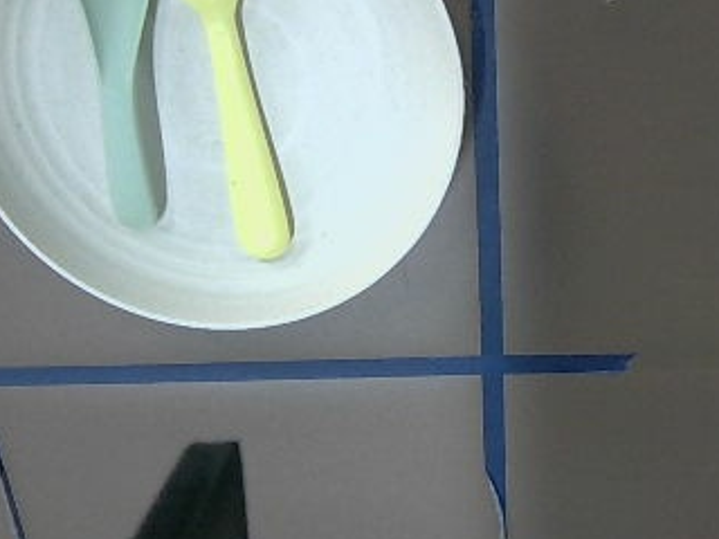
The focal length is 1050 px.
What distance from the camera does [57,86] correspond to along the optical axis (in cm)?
43.3

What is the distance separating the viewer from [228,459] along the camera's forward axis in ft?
0.464

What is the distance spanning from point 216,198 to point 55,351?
0.113 meters

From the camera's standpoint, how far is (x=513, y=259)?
45.0 centimetres

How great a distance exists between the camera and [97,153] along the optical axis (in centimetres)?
44.6

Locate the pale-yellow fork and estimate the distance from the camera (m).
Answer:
(230, 120), 0.423 m

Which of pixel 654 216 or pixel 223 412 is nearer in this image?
pixel 654 216

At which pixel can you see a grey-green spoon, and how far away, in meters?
[120, 43], 0.412 meters

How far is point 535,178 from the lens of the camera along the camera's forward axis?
1.420 ft

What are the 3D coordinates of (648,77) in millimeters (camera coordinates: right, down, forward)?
(115, -77, 407)

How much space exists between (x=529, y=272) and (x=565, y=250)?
0.019m

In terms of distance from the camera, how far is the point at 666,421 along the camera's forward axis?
0.476m

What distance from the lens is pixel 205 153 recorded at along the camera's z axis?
441 mm

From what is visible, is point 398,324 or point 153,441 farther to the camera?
point 153,441

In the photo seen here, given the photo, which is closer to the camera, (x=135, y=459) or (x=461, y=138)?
(x=461, y=138)

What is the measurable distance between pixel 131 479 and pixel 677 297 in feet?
0.892

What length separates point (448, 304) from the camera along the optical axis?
46.3 centimetres

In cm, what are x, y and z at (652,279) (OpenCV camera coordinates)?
(12.7, 0.5, 44.6)

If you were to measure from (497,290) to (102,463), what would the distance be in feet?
0.686
